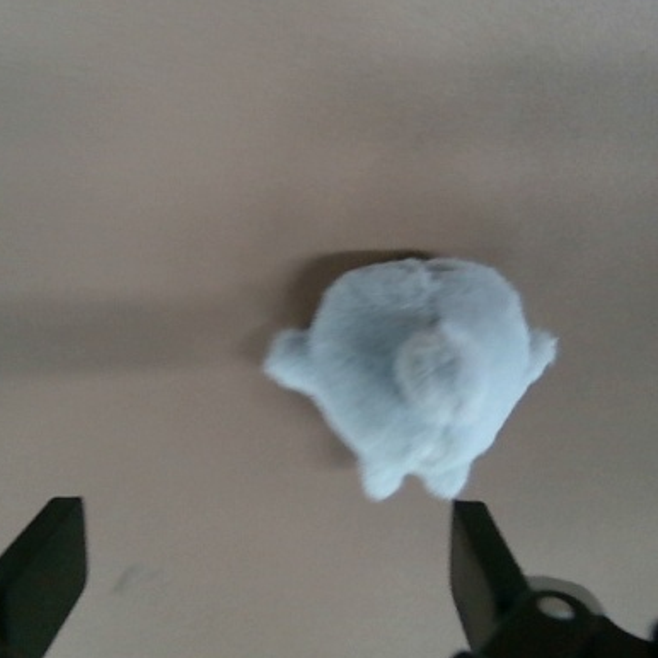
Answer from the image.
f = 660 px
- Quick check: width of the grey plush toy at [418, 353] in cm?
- 9.0 cm
